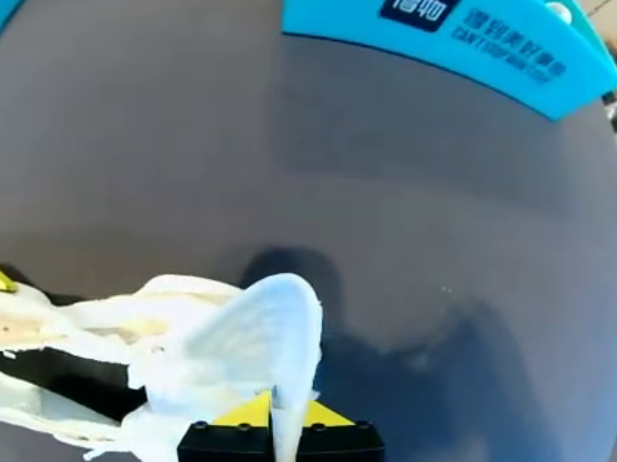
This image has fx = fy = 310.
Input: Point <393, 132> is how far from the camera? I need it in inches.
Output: It's 9.7 in away.
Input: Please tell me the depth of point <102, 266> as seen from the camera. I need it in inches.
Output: The camera is 7.3 in from point <102, 266>.
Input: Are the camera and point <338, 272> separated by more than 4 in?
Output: Yes.
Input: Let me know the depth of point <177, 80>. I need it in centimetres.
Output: Around 22.1 cm.
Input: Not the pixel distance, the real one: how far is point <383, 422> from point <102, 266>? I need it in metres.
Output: I get 0.240 m.
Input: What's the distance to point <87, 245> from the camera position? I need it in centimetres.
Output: It's 18.5 cm away.
